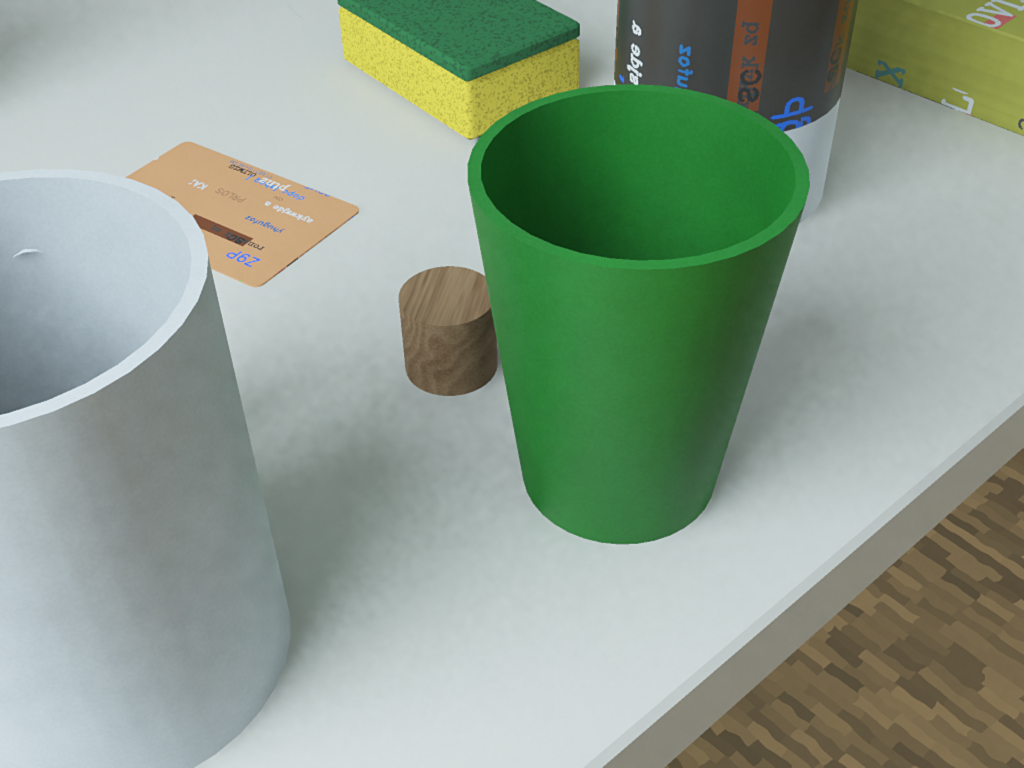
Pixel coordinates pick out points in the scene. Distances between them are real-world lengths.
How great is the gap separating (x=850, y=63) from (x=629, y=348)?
290mm

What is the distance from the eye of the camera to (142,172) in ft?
1.46

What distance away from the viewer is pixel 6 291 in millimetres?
259

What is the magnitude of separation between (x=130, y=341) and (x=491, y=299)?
0.08 m

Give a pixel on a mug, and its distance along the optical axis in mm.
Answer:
(124, 488), 210 mm

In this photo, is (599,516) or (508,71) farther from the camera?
(508,71)

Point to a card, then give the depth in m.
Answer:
[245,210], 0.425 m

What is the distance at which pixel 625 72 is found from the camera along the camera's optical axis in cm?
39.3

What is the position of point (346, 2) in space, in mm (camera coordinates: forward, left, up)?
(482, 66, 152)

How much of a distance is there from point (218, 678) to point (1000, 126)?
0.36 meters

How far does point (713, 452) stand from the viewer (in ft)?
0.97

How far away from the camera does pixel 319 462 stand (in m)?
0.33

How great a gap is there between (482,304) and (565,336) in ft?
0.29

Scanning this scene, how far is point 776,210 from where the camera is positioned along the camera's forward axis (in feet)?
0.90

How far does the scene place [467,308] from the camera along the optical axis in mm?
341

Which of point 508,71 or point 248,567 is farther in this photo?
point 508,71

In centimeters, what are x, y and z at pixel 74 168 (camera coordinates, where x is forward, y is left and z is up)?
(44.9, 16.2, 8.0)

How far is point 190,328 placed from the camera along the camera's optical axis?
0.693ft
